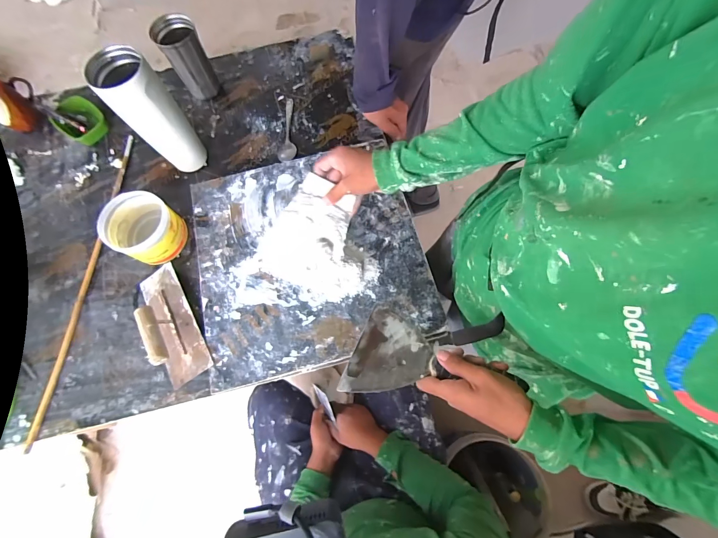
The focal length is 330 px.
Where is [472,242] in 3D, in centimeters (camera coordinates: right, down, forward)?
(17.2, -4.0, 49.6)

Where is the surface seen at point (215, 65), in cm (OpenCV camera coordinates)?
(-34.8, -49.4, 79.1)

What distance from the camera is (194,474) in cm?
122.1

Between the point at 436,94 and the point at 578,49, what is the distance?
1.692 metres

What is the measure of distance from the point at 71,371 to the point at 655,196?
0.824 metres

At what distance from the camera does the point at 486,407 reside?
346 millimetres

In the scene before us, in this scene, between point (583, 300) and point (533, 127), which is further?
point (533, 127)

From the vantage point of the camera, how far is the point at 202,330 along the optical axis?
0.573 m

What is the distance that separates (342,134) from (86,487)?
1457 mm

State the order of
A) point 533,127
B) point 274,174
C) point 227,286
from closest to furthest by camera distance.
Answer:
point 533,127 → point 227,286 → point 274,174

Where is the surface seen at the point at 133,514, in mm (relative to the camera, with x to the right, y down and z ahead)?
(-782, 853, 1135)

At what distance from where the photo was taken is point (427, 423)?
0.816 m

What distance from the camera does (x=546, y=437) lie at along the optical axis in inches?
12.59

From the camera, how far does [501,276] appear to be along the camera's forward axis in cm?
37.3

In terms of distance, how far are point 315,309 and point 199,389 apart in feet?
0.783

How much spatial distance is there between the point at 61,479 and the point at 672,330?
1.693 m

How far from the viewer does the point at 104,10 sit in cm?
200.1

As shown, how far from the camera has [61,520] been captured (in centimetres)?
112.2

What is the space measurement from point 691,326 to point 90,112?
1060 millimetres

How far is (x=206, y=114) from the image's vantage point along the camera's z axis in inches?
29.67

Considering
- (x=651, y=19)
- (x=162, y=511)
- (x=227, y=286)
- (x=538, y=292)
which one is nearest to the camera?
(x=651, y=19)

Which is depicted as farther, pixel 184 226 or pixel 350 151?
pixel 184 226

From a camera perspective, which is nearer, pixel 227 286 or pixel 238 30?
pixel 227 286
